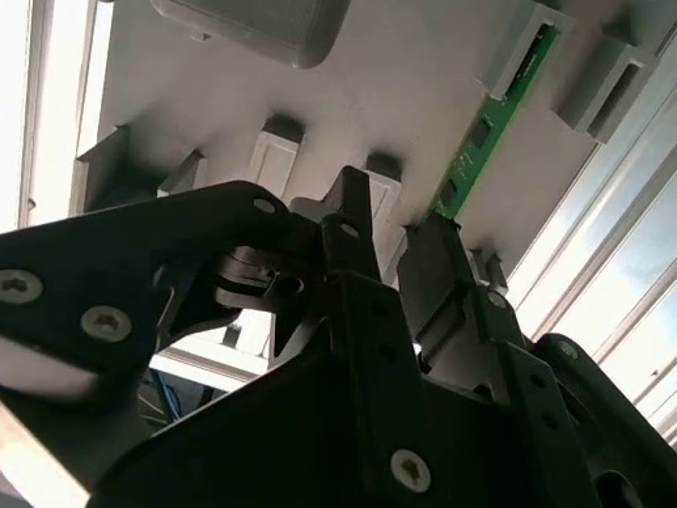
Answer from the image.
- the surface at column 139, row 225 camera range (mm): 91
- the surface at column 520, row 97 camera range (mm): 187
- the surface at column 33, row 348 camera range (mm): 65
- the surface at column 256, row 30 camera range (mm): 77
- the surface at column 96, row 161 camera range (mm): 211
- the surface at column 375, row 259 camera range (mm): 114
